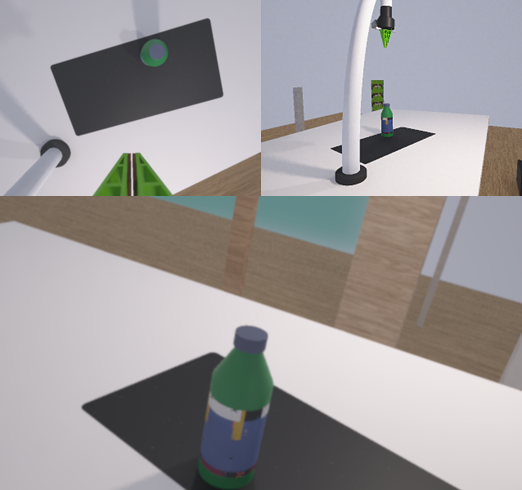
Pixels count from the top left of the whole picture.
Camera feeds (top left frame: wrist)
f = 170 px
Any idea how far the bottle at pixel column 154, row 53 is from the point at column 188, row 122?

28.3 cm

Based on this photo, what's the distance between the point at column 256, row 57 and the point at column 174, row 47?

23.6 cm

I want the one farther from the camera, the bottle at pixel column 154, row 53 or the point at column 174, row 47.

the point at column 174, row 47

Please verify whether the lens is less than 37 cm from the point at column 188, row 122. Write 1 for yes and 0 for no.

0

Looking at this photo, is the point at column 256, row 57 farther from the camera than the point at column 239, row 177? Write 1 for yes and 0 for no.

0

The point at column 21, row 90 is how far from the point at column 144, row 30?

40.1 cm

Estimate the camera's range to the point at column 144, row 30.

48.5 cm

